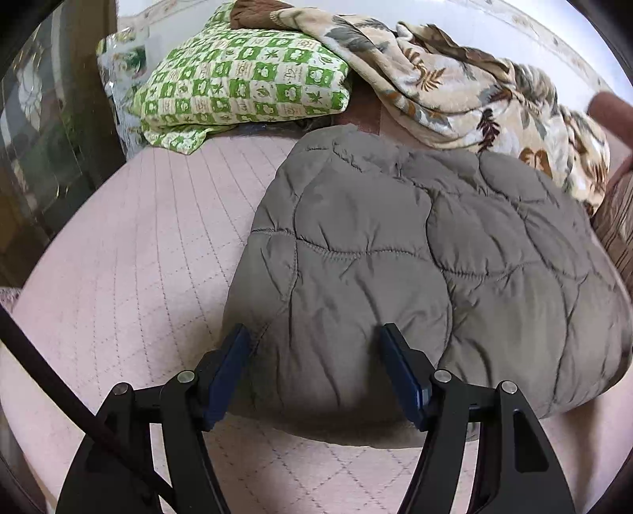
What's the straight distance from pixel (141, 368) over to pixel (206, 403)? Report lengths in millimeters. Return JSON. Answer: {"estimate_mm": 164}
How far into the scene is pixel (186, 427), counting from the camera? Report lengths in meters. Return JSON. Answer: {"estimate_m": 0.05}
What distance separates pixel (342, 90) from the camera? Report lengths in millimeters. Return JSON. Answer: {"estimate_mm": 334}
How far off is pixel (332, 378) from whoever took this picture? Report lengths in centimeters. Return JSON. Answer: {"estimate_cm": 11}
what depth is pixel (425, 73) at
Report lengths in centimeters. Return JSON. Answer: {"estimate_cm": 33}
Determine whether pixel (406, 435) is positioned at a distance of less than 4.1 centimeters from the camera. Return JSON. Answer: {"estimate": false}
